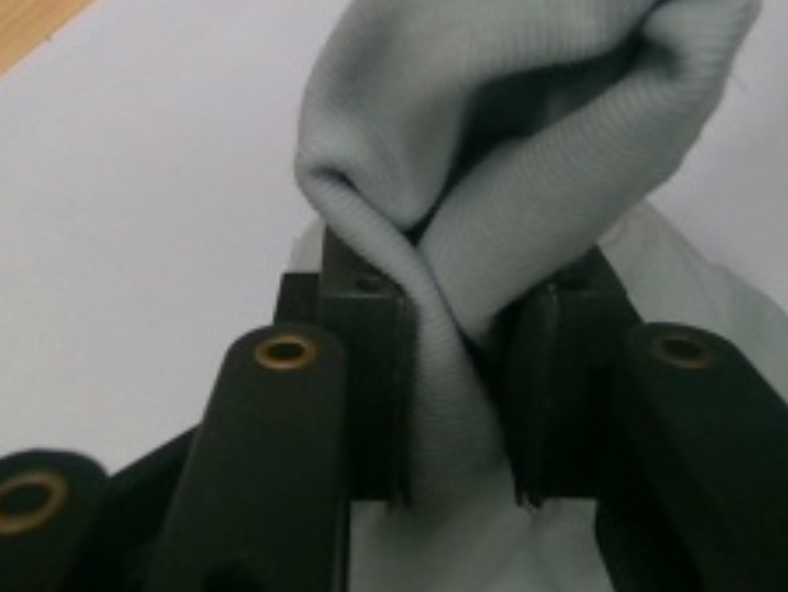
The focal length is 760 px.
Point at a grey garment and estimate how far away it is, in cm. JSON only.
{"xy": [513, 92], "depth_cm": 8.1}
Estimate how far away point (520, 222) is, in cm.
8.1
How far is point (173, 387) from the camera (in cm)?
33.0
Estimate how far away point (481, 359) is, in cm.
9.1
